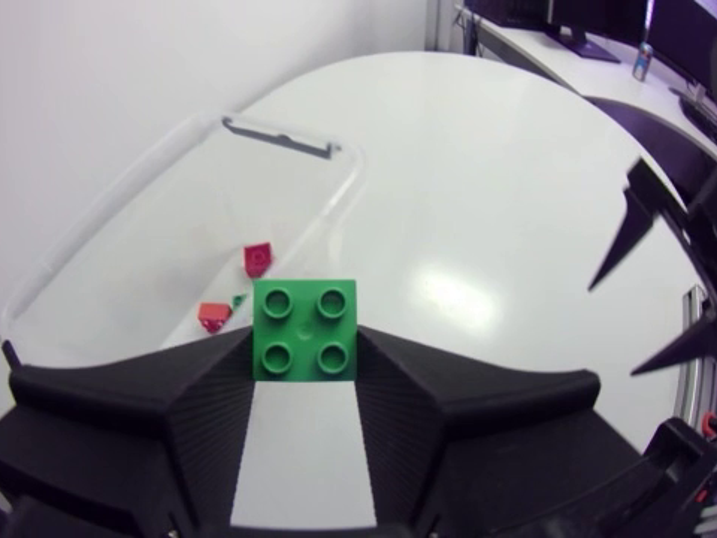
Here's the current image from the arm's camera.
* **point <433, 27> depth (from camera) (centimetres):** 71.3
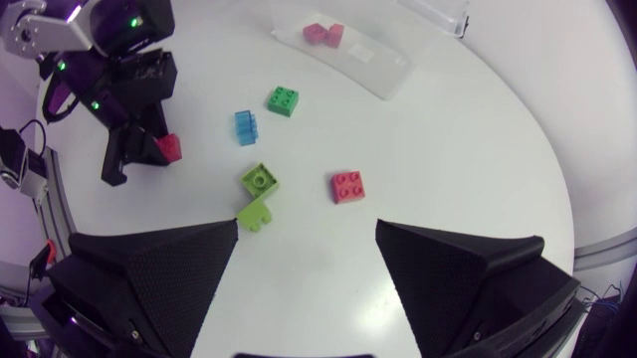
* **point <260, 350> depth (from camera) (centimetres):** 19.5
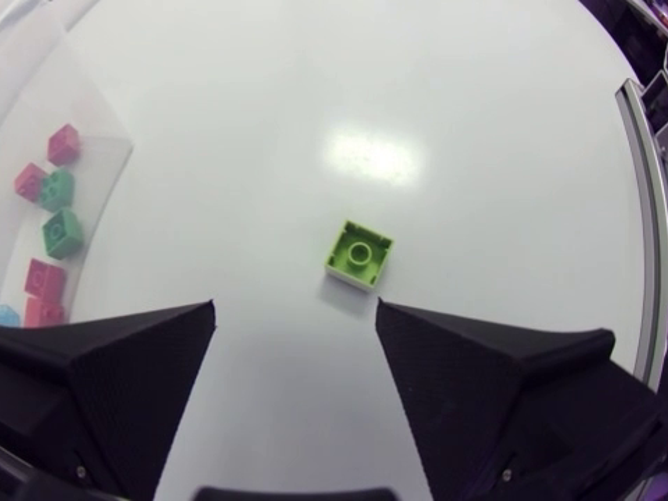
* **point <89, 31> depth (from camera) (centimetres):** 29.6
